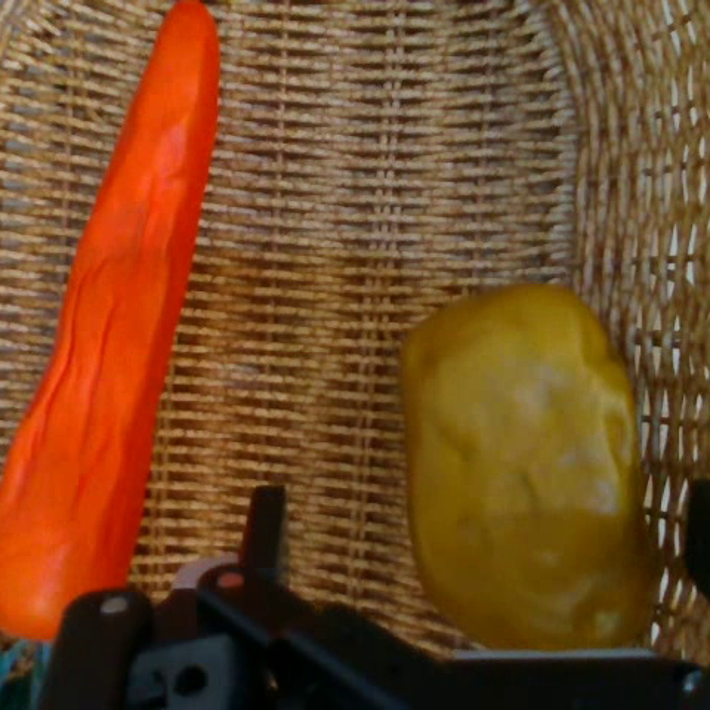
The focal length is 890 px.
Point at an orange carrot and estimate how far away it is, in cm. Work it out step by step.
Position in the image: (124, 342)
Opposite edges: (27, 637), (220, 51)
Size in pixels = √((220 - 27)² + (637 - 51)²) = 617 px
Actual size ≈ 16.0 cm
Distance from the camera = focal length · actual size / size in pixels = 890 · 16.0 / 617 = 23.1 cm
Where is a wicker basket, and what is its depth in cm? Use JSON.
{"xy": [361, 224], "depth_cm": 25.4}
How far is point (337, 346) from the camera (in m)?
0.252
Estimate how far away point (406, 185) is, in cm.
25.1
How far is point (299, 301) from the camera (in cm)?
25.5
